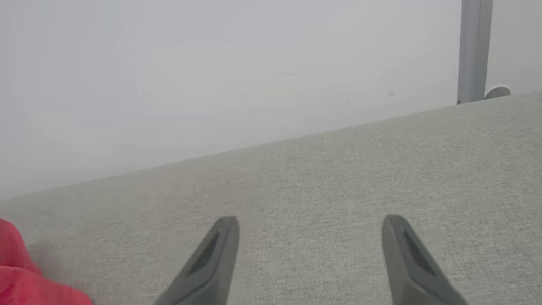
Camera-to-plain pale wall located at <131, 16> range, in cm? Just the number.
49.7
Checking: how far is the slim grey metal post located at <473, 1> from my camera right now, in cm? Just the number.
52.4
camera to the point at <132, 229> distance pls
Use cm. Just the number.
32.3
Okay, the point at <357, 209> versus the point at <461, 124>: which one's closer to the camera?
point at <357, 209>
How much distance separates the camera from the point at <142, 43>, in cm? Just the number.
51.4
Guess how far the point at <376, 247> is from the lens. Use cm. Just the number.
23.1
